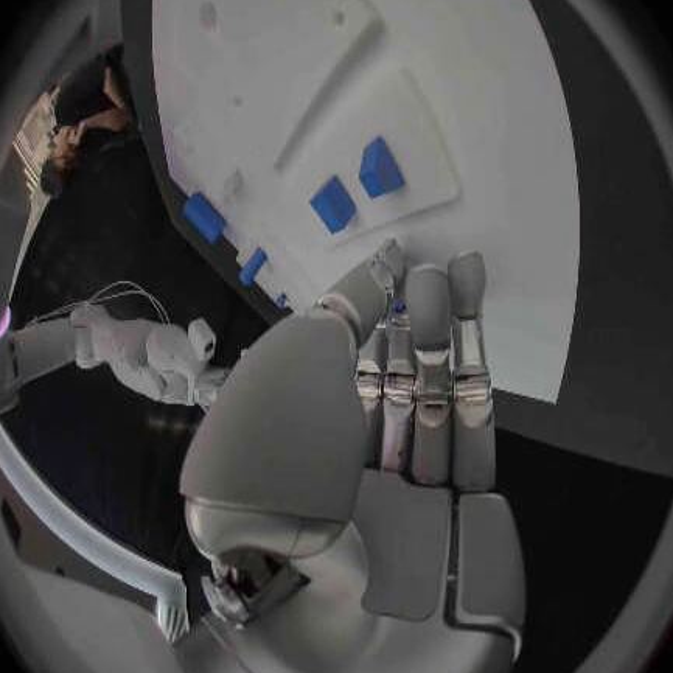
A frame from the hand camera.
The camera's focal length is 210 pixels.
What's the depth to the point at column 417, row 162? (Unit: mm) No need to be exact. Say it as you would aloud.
seventy-eight millimetres
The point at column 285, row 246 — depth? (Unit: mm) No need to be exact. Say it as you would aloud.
two hundred eighteen millimetres
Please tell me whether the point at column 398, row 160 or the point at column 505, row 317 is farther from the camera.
the point at column 505, row 317
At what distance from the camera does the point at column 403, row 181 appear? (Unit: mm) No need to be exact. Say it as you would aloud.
eighty-seven millimetres
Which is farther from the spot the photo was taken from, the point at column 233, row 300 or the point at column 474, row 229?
the point at column 233, row 300
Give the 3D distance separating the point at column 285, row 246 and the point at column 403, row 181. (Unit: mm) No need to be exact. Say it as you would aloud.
one hundred fifty-eight millimetres
